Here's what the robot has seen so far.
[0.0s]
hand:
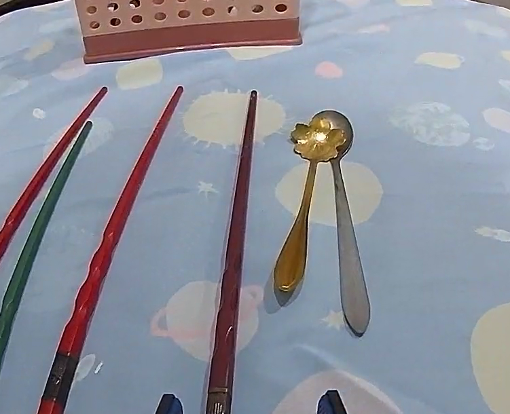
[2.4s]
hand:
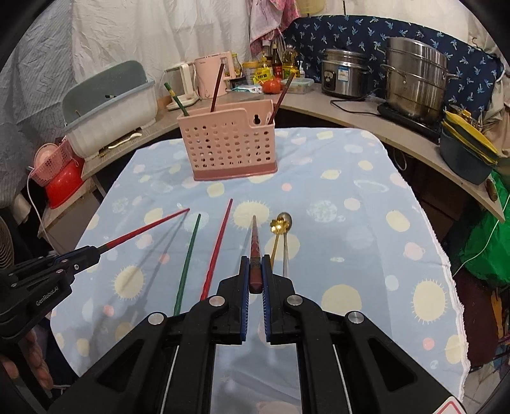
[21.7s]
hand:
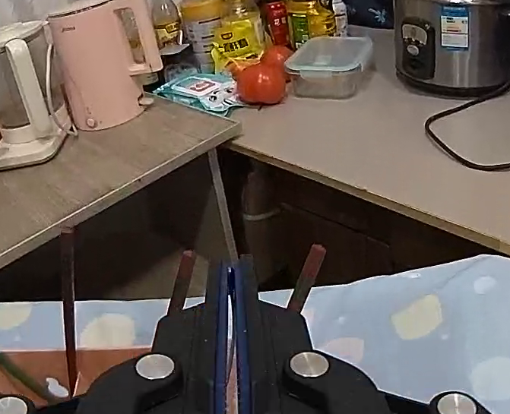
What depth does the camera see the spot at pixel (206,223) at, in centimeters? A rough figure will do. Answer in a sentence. The spot at pixel (206,223) is at a depth of 94 cm.
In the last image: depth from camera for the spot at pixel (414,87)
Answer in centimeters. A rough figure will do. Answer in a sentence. The scene depth at the spot at pixel (414,87) is 84 cm.
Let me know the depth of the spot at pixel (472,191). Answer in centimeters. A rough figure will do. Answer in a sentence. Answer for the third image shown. The estimated depth of the spot at pixel (472,191) from the camera is 56 cm.
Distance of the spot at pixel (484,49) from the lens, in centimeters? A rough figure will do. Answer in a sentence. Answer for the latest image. From where the picture was taken, the spot at pixel (484,49) is about 71 cm away.
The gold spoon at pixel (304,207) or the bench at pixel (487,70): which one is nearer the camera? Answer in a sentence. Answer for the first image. Checking the gold spoon at pixel (304,207) against the bench at pixel (487,70), the one with less depth is the gold spoon.
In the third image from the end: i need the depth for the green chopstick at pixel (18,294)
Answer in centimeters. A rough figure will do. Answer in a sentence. The distance from the camera to the green chopstick at pixel (18,294) is 16 cm.
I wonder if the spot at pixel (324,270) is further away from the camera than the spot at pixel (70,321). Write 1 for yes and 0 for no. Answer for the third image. 1
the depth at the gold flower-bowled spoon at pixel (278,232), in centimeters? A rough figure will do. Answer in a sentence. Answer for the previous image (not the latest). The gold flower-bowled spoon at pixel (278,232) lies at roughly 30 cm from the camera.
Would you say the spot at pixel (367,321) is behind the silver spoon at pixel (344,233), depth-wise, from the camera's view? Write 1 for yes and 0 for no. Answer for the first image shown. 0
